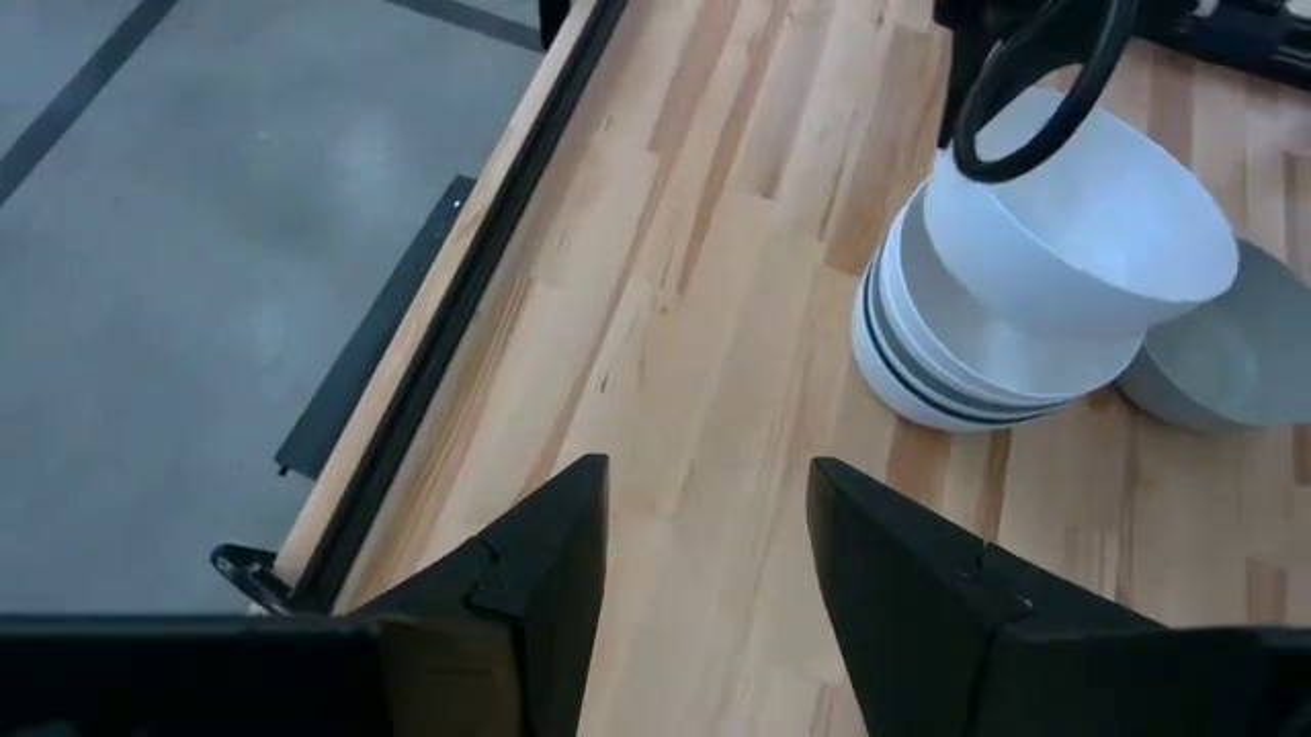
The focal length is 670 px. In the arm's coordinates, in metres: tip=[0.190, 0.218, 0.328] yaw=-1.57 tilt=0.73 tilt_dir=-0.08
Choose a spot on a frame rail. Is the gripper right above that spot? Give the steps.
Frame rail: pixel (443, 336)
Going straight down, the gripper lands at: (637, 602)
Error right in the image ≈ -0.140 m
Error up in the image ≈ 0.176 m
Image right, in the arm's axes = (cos(yaw), sin(yaw)) = (cos(-1.57), sin(-1.57)) = (0.001, -1.000)
Image up, in the arm's axes = (-sin(yaw), cos(yaw)) = (1.000, 0.001)
Move = error right × image right + error up × image up = -0.140 × (0.001, -1.000) + 0.176 × (1.000, 0.001) = (0.176, 0.140) m
New position = tip + move = (0.190, 0.218) + (0.176, 0.140) = (0.366, 0.358) m
Length of the move = √(0.176² + 0.140²) = 0.225 m
Lined up (within 0.02 m)? 0.225 ≥ 0.02, so no
